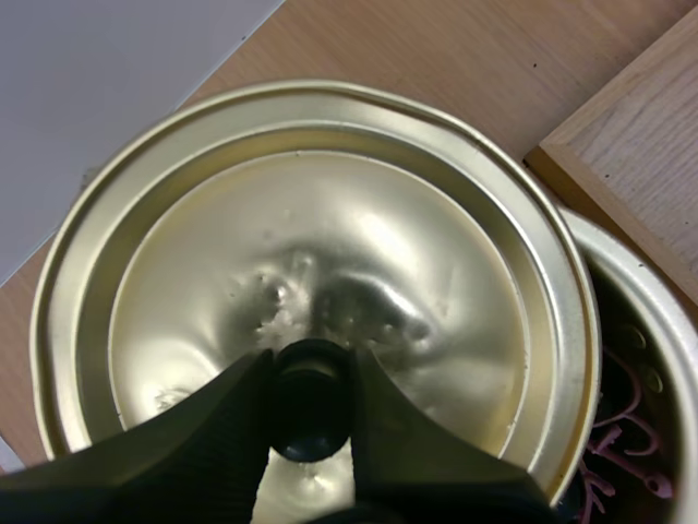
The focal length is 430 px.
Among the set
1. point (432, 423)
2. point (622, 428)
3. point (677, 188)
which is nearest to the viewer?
point (432, 423)

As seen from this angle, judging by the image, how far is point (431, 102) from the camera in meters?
0.21

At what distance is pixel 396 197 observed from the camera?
0.442 ft

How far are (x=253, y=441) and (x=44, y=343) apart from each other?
7.8cm

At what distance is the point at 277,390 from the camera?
0.12 m

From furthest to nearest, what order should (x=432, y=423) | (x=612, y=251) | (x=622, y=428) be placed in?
(x=622, y=428), (x=612, y=251), (x=432, y=423)

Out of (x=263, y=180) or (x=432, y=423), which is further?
(x=263, y=180)

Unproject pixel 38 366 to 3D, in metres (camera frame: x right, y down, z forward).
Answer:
(-0.098, 0.034, 0.131)

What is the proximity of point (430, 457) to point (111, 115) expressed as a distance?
25.5 cm

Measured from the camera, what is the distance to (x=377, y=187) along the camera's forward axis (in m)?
0.13

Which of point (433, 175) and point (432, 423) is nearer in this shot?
point (432, 423)

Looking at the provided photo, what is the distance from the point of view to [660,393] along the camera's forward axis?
0.439 ft

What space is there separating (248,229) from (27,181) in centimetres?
19.2

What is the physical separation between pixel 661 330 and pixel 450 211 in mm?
71

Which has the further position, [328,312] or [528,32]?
[528,32]

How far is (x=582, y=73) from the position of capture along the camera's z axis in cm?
20.1

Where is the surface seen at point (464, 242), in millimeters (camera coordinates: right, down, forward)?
(35, -4, 135)

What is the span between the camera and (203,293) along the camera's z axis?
13.9 cm

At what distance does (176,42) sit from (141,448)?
0.23 metres

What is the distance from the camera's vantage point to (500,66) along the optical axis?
208 mm

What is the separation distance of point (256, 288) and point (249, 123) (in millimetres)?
52

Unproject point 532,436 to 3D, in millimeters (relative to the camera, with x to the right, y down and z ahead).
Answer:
(56, 56, 132)

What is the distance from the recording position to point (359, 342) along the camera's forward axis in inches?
5.51
